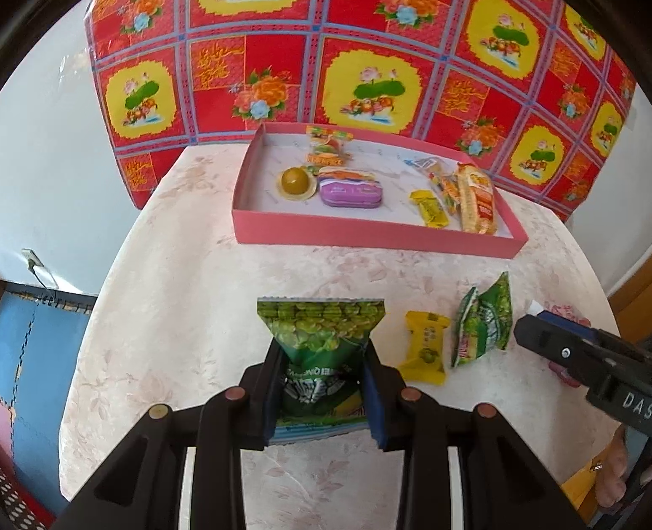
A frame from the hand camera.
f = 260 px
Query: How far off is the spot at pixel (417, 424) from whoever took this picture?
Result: It's about 6.0 cm away.
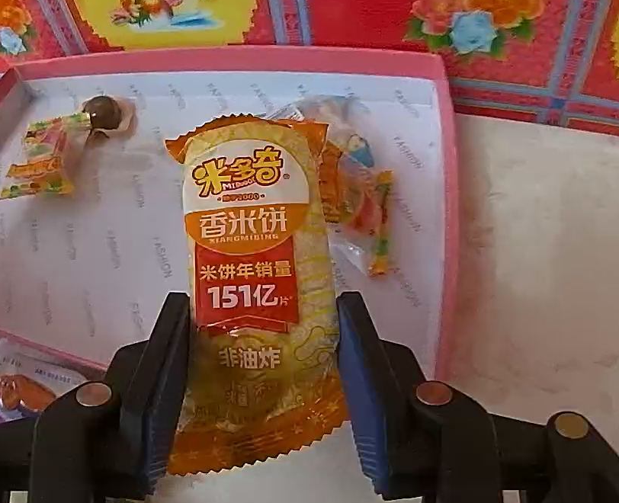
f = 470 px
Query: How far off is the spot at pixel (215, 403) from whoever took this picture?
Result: It's about 10.5 cm away.
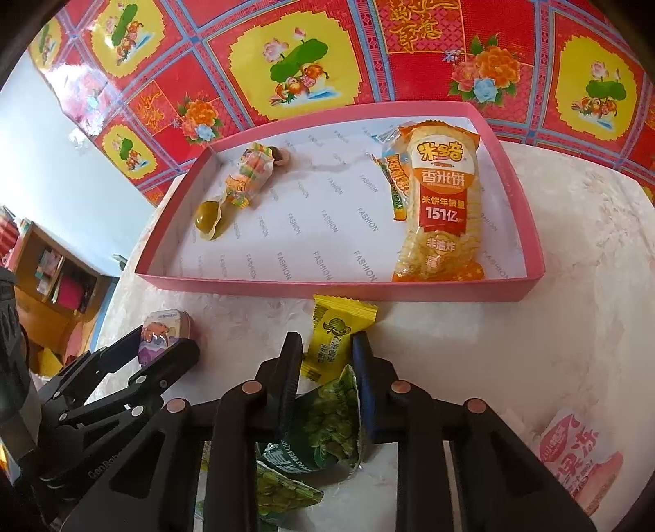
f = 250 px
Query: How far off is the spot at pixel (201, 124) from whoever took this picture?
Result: It's about 23.2 cm away.
